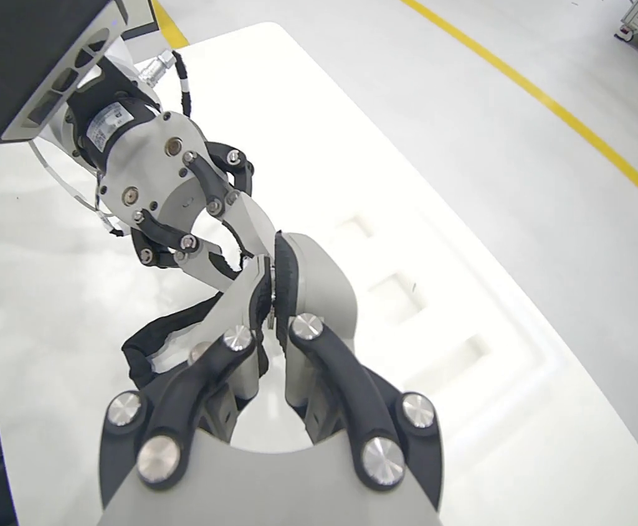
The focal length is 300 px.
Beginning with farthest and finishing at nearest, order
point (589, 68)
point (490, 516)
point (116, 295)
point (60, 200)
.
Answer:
point (589, 68)
point (60, 200)
point (116, 295)
point (490, 516)

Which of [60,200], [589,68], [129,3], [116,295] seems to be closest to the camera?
[116,295]

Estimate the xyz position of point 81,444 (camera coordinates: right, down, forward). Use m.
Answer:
(-0.239, 0.186, 0.269)

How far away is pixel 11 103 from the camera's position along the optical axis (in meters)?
0.099

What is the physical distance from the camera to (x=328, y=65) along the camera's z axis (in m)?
1.513

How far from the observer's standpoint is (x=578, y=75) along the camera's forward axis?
1.708 meters

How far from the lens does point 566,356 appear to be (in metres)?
0.347

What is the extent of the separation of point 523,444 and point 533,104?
1.794m

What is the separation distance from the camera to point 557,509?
0.292m

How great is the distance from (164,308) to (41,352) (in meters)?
0.146

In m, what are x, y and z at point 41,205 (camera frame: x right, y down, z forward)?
(-0.393, -0.081, 0.368)

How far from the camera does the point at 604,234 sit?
123.5 cm

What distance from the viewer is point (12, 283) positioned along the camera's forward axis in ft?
1.056

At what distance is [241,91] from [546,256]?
121.4 cm

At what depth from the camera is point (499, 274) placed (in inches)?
13.95

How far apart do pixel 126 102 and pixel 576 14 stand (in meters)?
3.193

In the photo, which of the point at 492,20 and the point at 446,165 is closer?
the point at 446,165

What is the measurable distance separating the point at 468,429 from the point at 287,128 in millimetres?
434

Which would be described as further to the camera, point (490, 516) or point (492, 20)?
point (492, 20)

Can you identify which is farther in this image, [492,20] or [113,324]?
[492,20]

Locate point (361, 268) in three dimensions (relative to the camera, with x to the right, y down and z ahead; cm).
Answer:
(4.4, 0.7, 33.9)

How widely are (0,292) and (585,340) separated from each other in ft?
4.884

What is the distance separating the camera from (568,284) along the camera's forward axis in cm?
112.2
